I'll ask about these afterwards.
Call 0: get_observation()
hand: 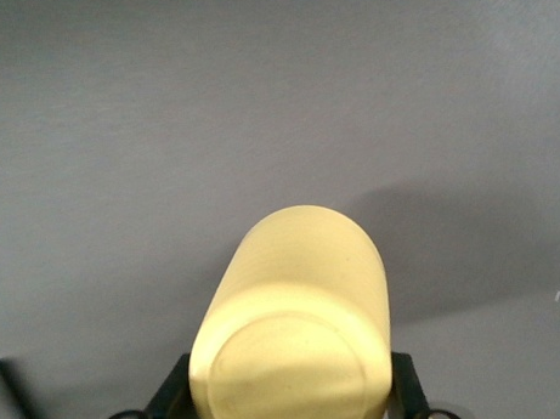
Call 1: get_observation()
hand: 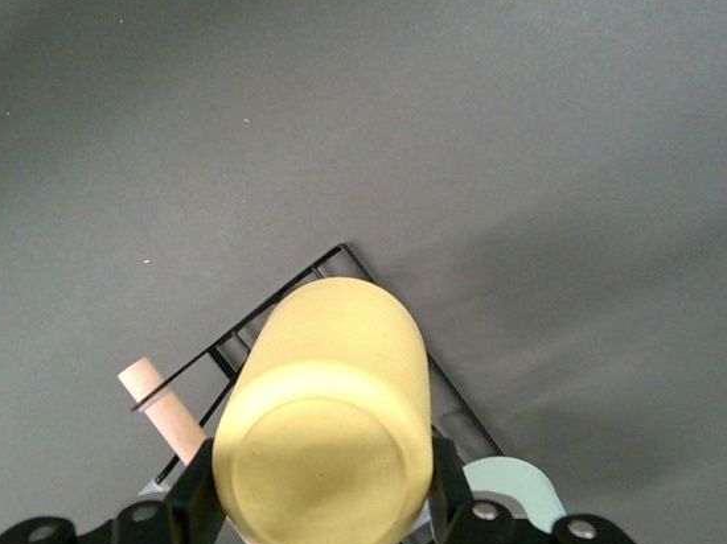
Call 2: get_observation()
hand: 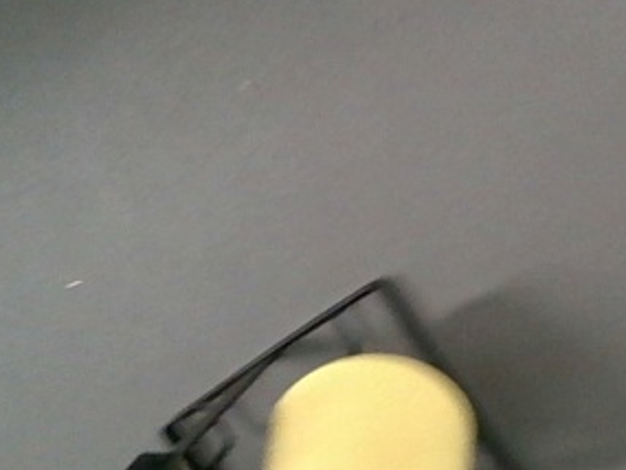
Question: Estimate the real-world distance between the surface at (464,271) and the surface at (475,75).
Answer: Looks like 88 mm.

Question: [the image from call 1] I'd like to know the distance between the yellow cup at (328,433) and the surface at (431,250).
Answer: Somewhere around 243 mm.

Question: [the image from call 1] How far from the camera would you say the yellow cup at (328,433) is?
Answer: Depth: 124 mm.

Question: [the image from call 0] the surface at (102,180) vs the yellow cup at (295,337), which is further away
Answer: The surface at (102,180).

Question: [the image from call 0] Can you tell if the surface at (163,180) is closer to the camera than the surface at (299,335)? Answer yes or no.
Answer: No

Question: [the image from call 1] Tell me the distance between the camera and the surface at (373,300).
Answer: Somewhere near 181 mm.

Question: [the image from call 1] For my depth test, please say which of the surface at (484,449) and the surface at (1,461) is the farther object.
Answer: The surface at (1,461) is farther.

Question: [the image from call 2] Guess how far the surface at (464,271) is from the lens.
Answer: Estimated at 384 mm.

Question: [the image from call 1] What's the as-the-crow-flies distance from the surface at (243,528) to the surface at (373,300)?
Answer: Looks like 84 mm.

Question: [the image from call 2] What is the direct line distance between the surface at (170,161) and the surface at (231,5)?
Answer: About 78 mm apart.

